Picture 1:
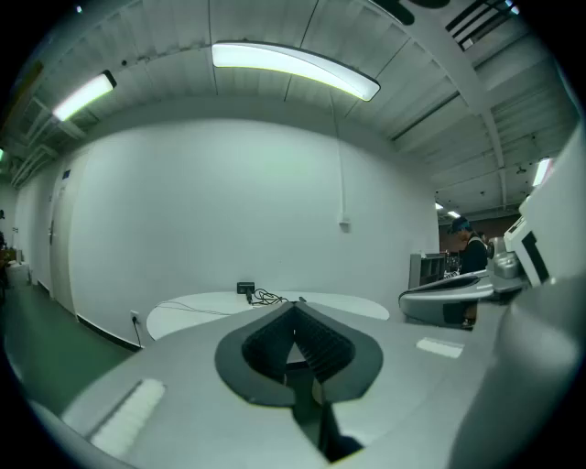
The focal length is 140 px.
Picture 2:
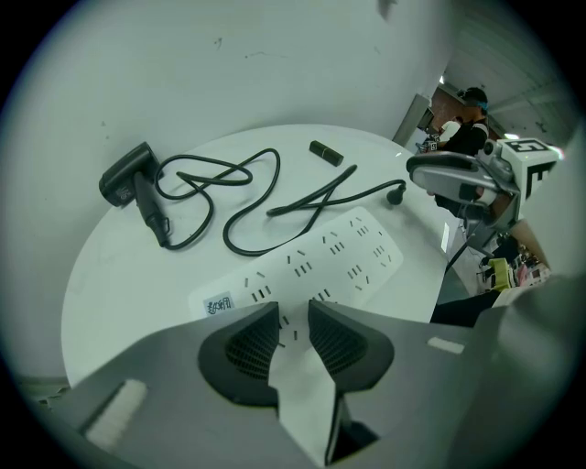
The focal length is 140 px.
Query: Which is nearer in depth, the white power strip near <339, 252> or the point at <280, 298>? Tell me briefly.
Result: the point at <280, 298>
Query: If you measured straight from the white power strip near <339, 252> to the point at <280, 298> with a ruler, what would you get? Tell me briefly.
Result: roughly 0.07 metres
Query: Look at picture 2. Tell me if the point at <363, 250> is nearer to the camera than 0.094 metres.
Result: No.
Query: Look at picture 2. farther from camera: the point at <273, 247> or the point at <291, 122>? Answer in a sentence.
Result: The point at <291, 122> is more distant.
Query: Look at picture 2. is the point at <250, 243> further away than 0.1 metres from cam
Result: Yes.
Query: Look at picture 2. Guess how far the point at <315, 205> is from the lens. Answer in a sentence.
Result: It's roughly 0.19 metres from the lens.
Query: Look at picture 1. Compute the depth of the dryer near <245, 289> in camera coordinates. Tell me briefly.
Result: Roughly 0.82 metres from the viewpoint.
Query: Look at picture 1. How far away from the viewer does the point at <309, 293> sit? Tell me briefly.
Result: 0.95 metres.
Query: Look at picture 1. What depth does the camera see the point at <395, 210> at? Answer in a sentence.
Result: The point at <395, 210> sits about 1.29 metres away.
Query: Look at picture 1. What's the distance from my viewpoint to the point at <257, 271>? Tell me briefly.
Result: About 0.92 metres.
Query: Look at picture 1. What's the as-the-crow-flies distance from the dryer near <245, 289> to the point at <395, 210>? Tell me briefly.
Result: About 1.60 metres apart.
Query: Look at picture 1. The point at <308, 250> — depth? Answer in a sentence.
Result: The depth is 1.01 metres.
